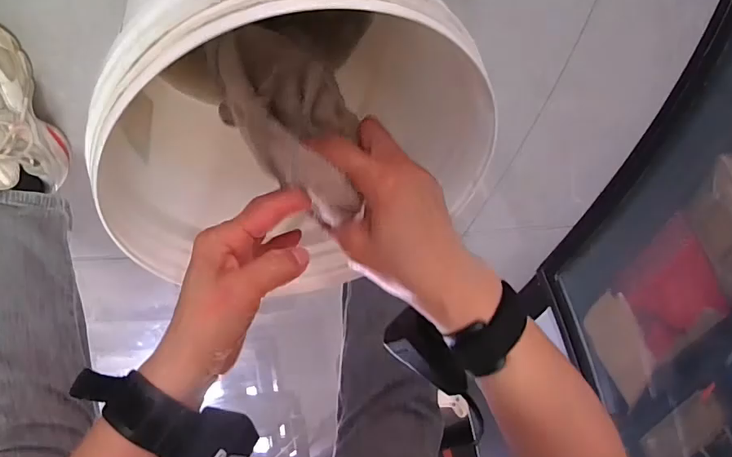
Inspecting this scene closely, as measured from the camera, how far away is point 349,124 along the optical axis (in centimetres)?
33.3

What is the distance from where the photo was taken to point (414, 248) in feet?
0.962

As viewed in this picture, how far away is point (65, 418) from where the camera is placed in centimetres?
31.4

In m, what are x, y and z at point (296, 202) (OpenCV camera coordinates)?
(-0.043, -0.016, 0.306)

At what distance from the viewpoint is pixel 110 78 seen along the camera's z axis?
221 millimetres

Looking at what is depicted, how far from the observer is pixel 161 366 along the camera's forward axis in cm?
26.1

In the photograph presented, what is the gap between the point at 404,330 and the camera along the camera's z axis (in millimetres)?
341

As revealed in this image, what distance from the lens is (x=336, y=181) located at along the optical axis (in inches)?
11.80

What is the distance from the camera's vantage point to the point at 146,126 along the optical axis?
0.377 metres

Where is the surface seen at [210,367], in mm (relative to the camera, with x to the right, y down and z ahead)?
(-84, 79, 265)

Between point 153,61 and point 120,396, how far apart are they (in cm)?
18.8

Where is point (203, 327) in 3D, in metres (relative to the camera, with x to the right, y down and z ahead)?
(-0.086, 0.054, 0.257)

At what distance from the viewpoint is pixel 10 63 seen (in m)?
0.372
